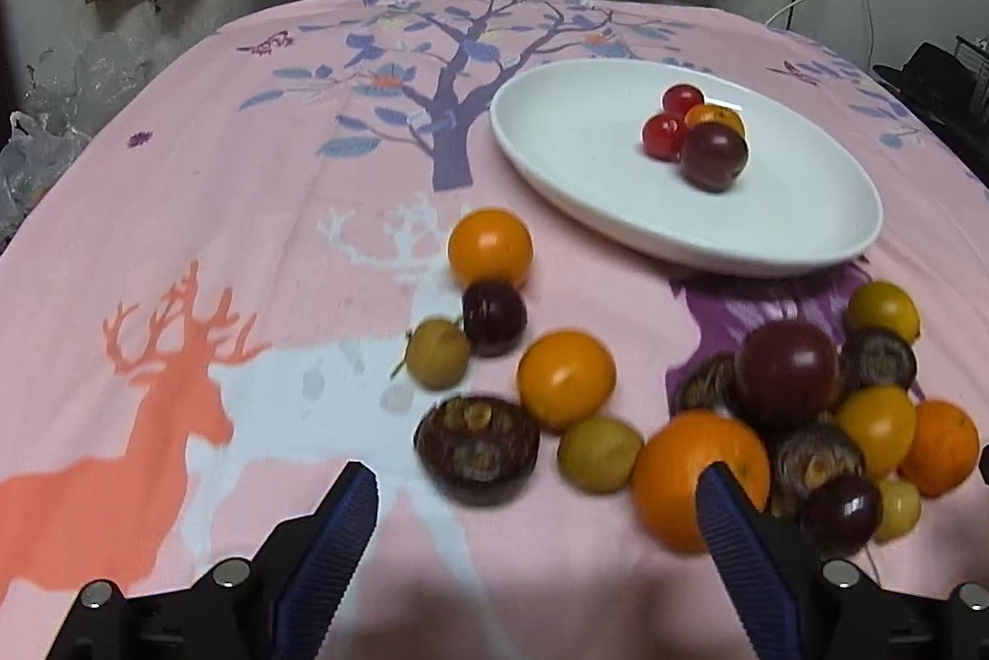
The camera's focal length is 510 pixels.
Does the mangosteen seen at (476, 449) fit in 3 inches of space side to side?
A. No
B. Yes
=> B. Yes
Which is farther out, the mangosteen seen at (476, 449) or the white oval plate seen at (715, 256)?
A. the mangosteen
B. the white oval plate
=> B. the white oval plate
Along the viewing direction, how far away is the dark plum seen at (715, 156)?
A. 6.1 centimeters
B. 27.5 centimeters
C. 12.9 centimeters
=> B. 27.5 centimeters
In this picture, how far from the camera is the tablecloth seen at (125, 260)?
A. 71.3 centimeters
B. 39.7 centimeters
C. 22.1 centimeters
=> C. 22.1 centimeters
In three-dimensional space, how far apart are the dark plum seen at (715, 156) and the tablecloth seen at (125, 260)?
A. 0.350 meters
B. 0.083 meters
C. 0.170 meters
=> A. 0.350 meters
